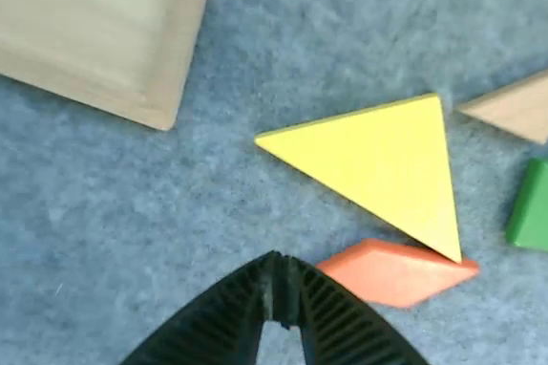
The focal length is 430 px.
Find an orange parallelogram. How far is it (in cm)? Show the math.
Pixel: (395, 273)
Edges: (323, 261), (454, 286)
Span in the image = sqrt((454 - 323)**2 + (286 - 261)**2) = 133 px
Actual span ~ 5.5 cm
Depth = focal length * actual span / span in the image = 430 * 5.5 / 133 = 17.8 cm
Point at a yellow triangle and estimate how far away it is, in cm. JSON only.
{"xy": [381, 170], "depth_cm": 16.0}
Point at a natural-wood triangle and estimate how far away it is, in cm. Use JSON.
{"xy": [531, 102], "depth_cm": 15.0}
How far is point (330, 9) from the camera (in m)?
0.149
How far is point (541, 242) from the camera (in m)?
0.169
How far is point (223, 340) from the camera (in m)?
0.090
